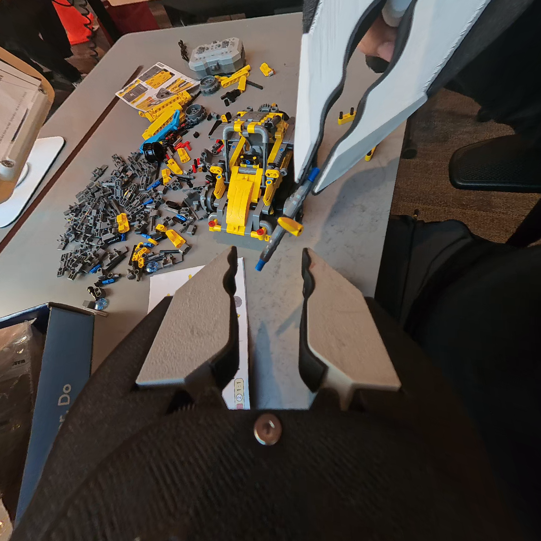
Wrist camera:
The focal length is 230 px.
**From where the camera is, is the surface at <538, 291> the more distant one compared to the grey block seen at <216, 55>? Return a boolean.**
False

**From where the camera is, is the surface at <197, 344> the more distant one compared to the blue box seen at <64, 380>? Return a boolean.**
False

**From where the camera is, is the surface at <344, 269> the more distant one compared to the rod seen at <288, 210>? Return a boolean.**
True

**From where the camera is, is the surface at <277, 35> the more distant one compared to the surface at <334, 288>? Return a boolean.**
True

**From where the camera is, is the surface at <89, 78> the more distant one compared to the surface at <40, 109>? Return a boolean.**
True

